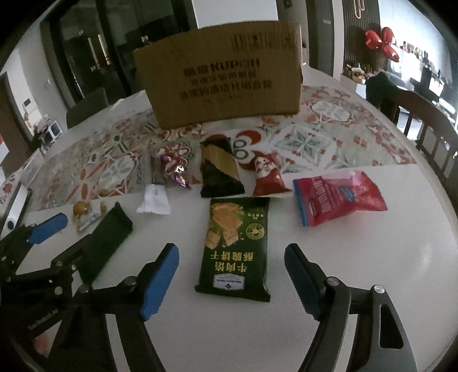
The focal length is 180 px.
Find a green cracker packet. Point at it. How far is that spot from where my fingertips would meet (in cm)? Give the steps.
Where the fingertips would meet: at (233, 245), depth ≈ 12.9 cm
Green cracker packet: at (234, 260), depth ≈ 11.6 cm
Forward = object depth - fingertip depth = 11.6 - 12.9 = -1.3 cm
Right of the fingertips ≈ 0.1 cm
Down from the fingertips ≈ 0.7 cm
Total distance = sqrt(forward^2 + right^2 + down^2) = sqrt((-1.3)^2 + 0.1^2 + 0.7^2) = 1.5 cm
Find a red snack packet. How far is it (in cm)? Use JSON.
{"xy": [329, 197], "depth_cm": 12.6}
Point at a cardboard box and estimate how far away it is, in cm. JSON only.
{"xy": [231, 70], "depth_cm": 18.8}
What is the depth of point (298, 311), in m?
0.096
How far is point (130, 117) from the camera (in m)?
0.365
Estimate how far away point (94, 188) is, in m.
0.213
